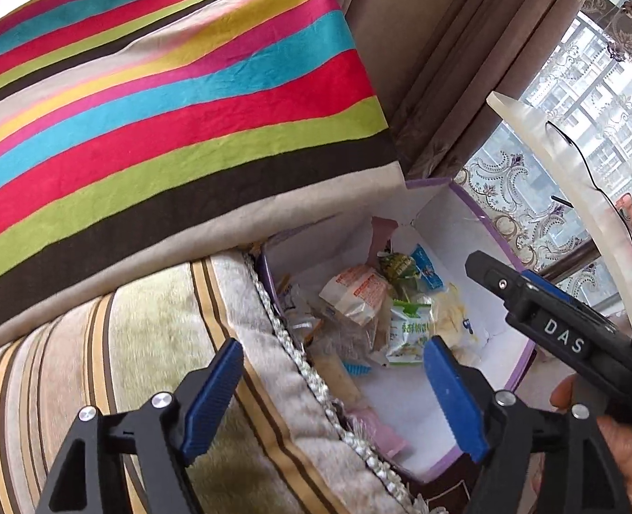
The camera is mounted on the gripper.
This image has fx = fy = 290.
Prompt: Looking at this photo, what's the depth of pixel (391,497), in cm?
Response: About 9.3cm

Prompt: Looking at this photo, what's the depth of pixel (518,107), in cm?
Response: About 34.7cm

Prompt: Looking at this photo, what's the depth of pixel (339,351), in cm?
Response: About 28.0cm

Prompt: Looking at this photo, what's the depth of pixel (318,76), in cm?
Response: About 30.0cm

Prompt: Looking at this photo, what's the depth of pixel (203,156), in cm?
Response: About 22.8cm

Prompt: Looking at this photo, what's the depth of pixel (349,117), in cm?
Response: About 30.6cm

